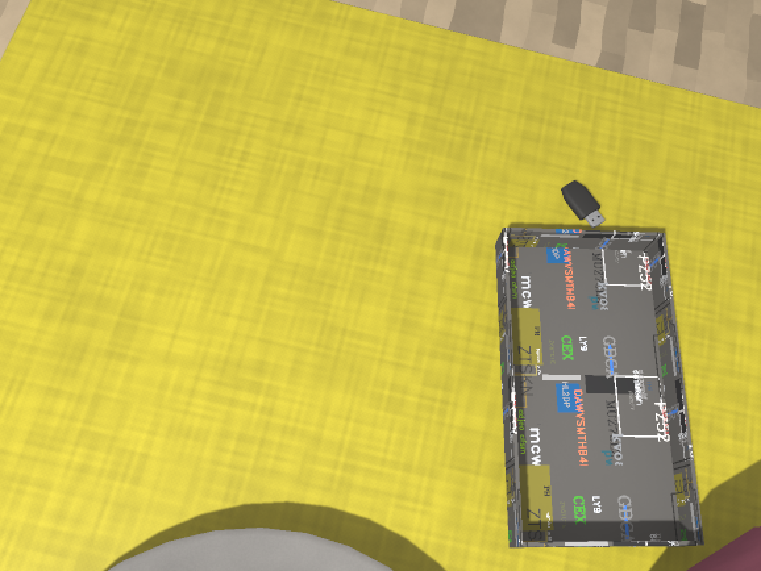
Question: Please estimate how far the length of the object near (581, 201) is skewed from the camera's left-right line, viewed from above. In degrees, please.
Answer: approx. 57°

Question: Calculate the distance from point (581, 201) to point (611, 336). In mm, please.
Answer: approx. 71 mm

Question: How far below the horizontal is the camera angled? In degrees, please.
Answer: approx. 69°

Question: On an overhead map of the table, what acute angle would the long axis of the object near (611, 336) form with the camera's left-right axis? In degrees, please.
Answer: approx. 89°

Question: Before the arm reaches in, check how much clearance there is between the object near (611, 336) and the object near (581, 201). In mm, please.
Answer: approx. 9 mm

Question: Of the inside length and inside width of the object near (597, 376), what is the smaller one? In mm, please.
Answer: approx. 77 mm

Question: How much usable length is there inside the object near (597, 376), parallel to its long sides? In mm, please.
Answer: approx. 142 mm

